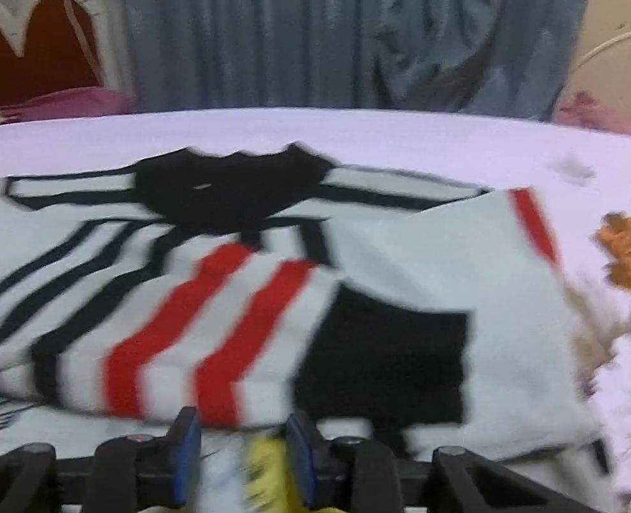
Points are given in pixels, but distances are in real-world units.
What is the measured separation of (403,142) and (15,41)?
5.433 feet

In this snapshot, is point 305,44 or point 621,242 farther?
point 305,44

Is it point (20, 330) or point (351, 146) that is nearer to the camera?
point (20, 330)

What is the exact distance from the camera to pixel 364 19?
129.4 centimetres

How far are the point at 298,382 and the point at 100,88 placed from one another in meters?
1.613

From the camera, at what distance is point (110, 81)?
1.480 m

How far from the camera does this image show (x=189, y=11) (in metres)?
1.320

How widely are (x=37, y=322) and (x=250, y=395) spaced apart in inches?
4.67

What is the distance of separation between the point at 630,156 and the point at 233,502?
0.507 metres

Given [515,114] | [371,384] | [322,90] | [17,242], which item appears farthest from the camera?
[322,90]

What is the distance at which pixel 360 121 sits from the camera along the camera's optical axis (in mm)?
455

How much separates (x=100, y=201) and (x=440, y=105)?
120.8cm

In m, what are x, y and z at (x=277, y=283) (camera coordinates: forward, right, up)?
(0.246, -0.020, -0.014)

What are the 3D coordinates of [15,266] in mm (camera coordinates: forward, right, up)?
(258, -189, -2)

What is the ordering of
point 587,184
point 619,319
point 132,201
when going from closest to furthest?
point 619,319
point 132,201
point 587,184

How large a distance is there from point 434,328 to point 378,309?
0.096 ft

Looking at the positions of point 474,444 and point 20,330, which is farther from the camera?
point 20,330

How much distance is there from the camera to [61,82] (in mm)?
1467

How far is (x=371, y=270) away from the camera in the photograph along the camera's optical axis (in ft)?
0.867

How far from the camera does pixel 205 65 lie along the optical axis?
1.422 meters

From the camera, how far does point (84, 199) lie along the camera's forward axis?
334mm

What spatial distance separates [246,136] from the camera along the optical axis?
422mm

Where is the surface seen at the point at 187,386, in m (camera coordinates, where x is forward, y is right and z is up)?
(0.190, -0.053, -0.055)
